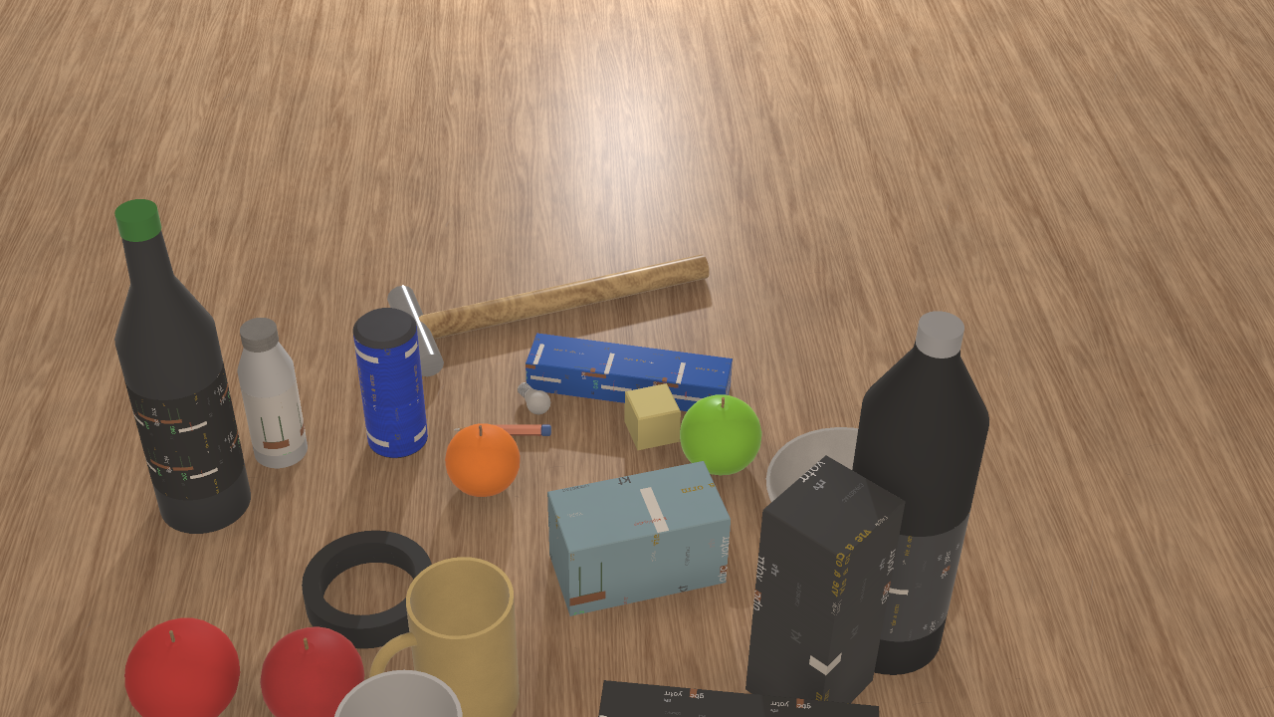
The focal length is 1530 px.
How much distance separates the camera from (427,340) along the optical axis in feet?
4.711

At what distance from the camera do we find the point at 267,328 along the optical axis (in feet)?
4.162

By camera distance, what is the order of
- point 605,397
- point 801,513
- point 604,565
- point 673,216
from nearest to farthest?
point 801,513
point 604,565
point 605,397
point 673,216

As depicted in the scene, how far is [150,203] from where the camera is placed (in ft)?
3.676

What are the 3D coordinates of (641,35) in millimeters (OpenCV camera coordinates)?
(6, -409, 1940)

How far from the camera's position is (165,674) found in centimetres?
108.5

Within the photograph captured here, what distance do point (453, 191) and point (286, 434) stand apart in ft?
1.443

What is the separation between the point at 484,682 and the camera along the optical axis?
3.589 feet

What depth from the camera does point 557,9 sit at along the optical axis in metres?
1.989

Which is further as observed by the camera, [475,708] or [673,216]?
[673,216]

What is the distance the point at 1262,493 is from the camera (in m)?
1.334

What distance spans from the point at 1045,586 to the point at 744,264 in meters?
0.485

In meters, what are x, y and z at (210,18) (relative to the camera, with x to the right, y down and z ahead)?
(-0.545, -0.434, 1.957)

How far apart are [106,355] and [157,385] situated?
1.024 ft

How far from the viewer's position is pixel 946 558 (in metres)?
1.103

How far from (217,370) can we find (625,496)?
1.100ft

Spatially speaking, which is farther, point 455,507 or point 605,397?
point 605,397
